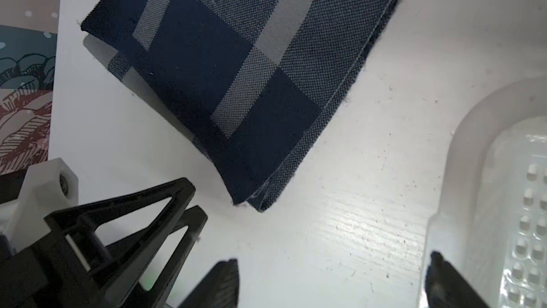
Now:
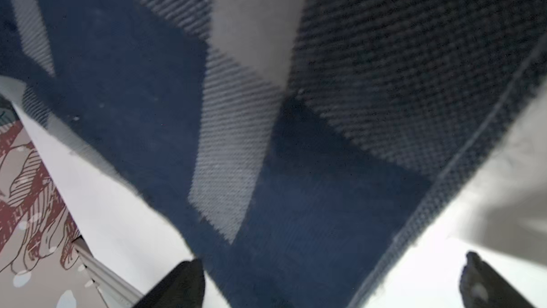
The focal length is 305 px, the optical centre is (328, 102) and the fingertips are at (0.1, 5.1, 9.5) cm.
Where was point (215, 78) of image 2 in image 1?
[250, 58]
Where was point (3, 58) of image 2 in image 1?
[116, 34]
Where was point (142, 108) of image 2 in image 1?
[202, 70]
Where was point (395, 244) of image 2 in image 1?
[306, 139]
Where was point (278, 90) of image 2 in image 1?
[275, 65]
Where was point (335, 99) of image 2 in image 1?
[295, 70]
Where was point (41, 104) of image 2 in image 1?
[126, 64]
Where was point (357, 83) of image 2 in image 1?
[304, 64]
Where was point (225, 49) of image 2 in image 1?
[259, 48]
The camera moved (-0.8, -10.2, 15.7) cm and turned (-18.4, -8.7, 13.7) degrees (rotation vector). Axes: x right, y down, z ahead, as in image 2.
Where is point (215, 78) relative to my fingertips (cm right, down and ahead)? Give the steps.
In image 1: (250, 58)
Lens distortion: small
With the camera's turn undone = (250, 58) rotated by (18.4, 8.7, -13.7) degrees = (272, -30)
Disparity in y = -30 - 78 = -108 px
Pixels from centre = -30 - 102 = -132 px
Depth = (focal length * move down - pixels from centre * move ahead) / disparity = (305 * (-10.2) - (-132) * 15.7) / (-108) = (-3111 - (-2072.4)) / (-108) = -1038.6 / (-108) = 9.6 cm
Right of the camera = (x - centre x) * depth / focal length = (215 - 328) * 9.6 / 305 = -3.6 cm
Down from the camera = (y - centre y) * depth / focal length = (78 - 102) * 9.6 / 305 = -0.8 cm
Offset = (right, down, depth) - fingertips = (-3.6, -0.8, 9.6) - (0.1, 5.1, 9.5) = (-3.7, -5.9, 0.1) cm
Would closing now pinch that exact spot? no
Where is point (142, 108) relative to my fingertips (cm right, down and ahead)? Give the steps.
In image 1: (202, 70)
Lens distortion: small
With the camera's turn undone = (202, 70) rotated by (18.4, 8.7, -13.7) degrees = (231, -3)
Disparity in y = -3 - 108 = -111 px
Pixels from centre = -3 - 102 = -105 px
Depth = (focal length * move down - pixels from centre * move ahead) / disparity = (305 * (-10.2) - (-105) * 15.7) / (-111) = (-3111 - (-1648.5)) / (-111) = -1462.5 / (-111) = 13.2 cm
Right of the camera = (x - centre x) * depth / focal length = (142 - 328) * 13.2 / 305 = -8.0 cm
Down from the camera = (y - centre y) * depth / focal length = (108 - 102) * 13.2 / 305 = 0.3 cm
Offset = (right, down, depth) - fingertips = (-8.0, 0.3, 13.2) - (0.1, 5.1, 9.5) = (-8.1, -4.8, 3.7) cm
Would closing now pinch that exact spot? no
